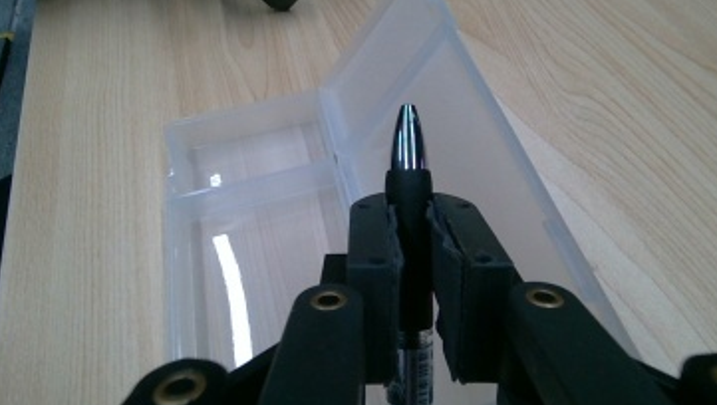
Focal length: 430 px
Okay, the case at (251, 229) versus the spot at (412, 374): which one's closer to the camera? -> the spot at (412, 374)
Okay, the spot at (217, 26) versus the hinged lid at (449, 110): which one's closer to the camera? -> the hinged lid at (449, 110)
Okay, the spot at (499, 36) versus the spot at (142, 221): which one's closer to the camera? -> the spot at (142, 221)
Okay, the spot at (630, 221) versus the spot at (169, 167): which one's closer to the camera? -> the spot at (630, 221)
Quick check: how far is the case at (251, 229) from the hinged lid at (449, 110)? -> 112 mm
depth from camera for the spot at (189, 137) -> 216 mm
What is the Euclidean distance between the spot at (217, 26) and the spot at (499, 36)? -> 166 mm
